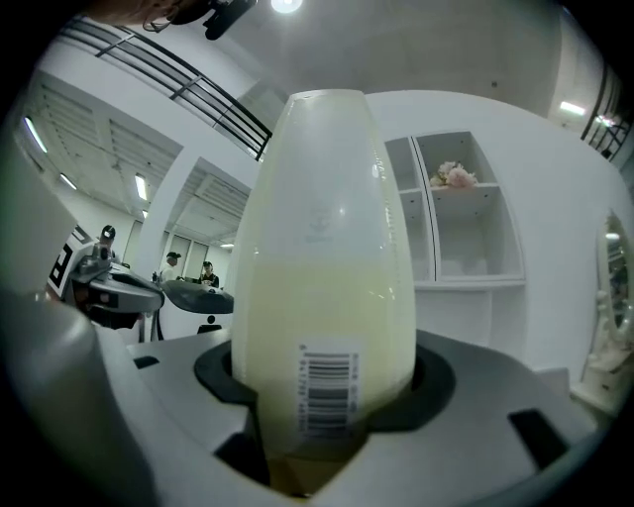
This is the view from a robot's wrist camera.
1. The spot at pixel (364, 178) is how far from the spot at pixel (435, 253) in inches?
16.7 inches
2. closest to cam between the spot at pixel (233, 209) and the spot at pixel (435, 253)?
The spot at pixel (435, 253)
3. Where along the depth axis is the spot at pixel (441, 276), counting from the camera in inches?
13.6 inches
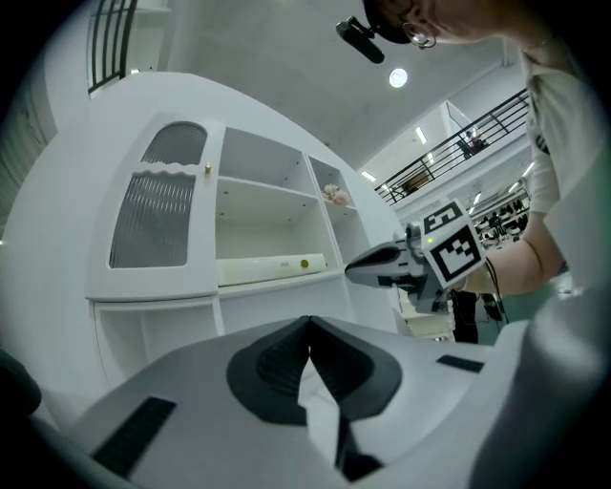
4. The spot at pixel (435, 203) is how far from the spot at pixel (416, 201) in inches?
20.6 inches
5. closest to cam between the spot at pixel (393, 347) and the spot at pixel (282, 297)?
The spot at pixel (393, 347)
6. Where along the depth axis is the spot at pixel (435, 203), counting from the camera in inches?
114.9 inches
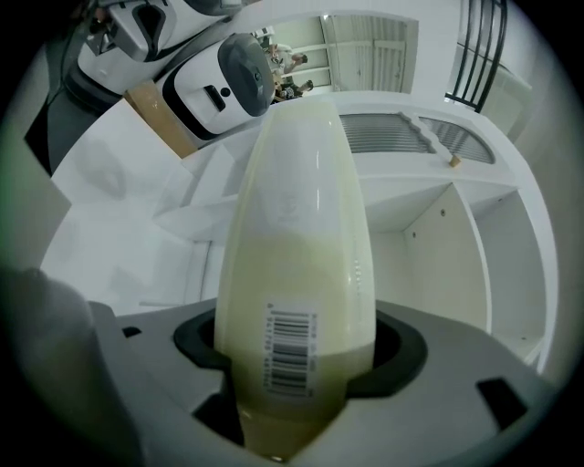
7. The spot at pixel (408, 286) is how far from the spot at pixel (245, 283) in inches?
17.1 inches
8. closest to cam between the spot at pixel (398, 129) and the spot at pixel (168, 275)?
The spot at pixel (398, 129)
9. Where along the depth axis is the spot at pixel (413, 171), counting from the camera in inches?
6.7 inches
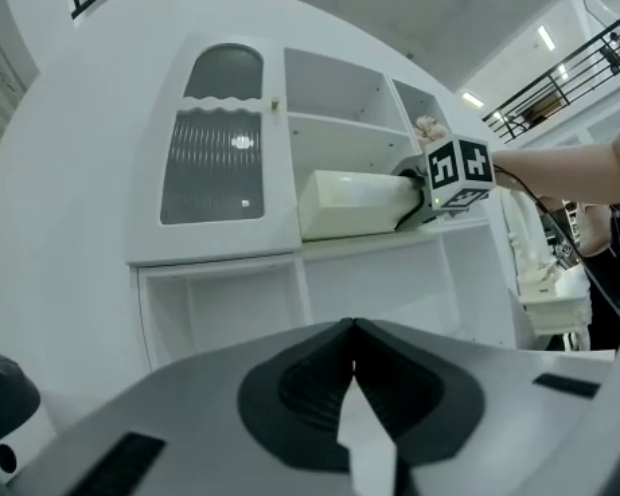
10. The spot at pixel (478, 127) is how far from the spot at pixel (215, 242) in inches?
83.4 inches
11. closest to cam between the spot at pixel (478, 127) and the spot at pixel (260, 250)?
The spot at pixel (260, 250)
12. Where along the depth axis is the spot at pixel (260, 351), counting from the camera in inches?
3.3 inches
